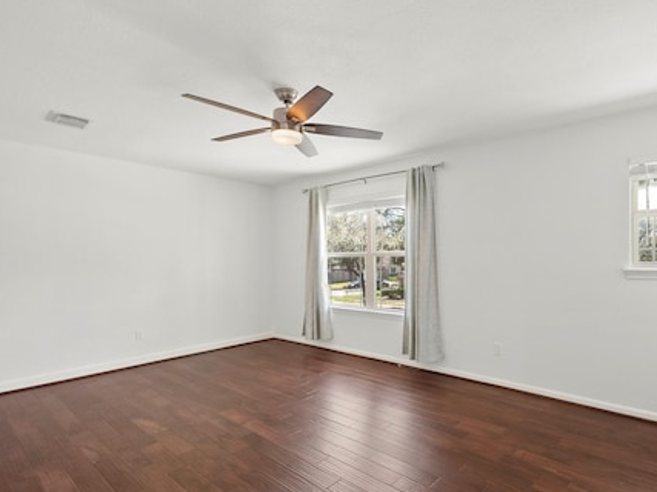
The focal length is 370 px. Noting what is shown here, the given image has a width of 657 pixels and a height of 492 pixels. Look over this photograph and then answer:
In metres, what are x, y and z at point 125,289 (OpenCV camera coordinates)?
(-2.37, 0.53, 4.91)

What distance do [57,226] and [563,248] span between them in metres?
5.14

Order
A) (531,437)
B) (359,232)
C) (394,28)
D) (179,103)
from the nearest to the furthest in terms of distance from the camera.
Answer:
(394,28) → (531,437) → (179,103) → (359,232)

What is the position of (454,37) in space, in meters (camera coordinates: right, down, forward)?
(0.69, -1.12, 1.92)

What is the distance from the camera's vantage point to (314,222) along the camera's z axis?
5359 millimetres

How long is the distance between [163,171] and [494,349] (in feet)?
15.0

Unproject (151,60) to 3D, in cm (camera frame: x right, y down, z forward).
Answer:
(-100, -109, 238)

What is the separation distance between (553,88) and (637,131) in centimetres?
95

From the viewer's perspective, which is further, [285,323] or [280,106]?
[285,323]

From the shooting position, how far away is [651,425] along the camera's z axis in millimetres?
2450

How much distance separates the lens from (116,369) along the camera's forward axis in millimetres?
4736

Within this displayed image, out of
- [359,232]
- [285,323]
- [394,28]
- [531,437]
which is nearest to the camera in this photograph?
[394,28]

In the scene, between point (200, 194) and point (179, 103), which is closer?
point (179, 103)

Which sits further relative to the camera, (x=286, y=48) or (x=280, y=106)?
(x=280, y=106)

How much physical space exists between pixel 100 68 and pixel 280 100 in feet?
3.50

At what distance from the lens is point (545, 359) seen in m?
3.13

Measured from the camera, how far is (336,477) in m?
2.18

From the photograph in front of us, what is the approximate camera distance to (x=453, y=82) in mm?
2417

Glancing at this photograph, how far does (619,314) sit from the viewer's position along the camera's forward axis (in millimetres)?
2698

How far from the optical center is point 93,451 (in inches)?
109

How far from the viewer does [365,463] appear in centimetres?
229

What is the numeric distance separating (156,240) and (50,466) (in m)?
2.97

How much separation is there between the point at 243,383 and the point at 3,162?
3.19 meters
